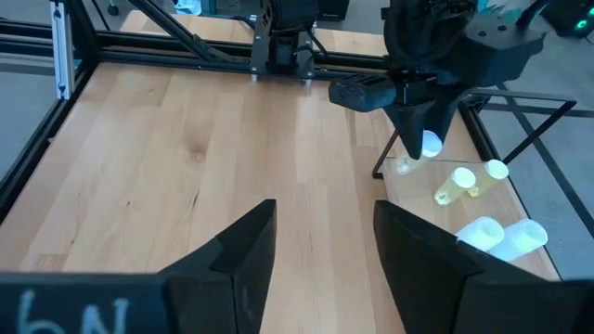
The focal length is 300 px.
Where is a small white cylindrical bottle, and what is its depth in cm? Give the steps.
Location: (526, 237)
Edge pixels: (509, 227), (523, 254)
Apparent size = sqrt((523 - 509)^2 + (254 - 227)^2) = 30 px
Actual size ≈ 3.4 cm
Depth = focal length * actual size / apparent size = 300 * 3.4 / 30 = 34.0 cm
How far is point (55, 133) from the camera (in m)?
0.482
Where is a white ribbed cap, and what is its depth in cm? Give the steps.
Location: (432, 142)
Edge pixels: (431, 157), (433, 132)
Apparent size = sqrt((433 - 431)^2 + (157 - 132)^2) = 25 px
Actual size ≈ 2.7 cm
Depth = focal length * actual size / apparent size = 300 * 2.7 / 25 = 32.4 cm
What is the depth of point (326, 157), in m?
0.504
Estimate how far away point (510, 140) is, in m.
1.825
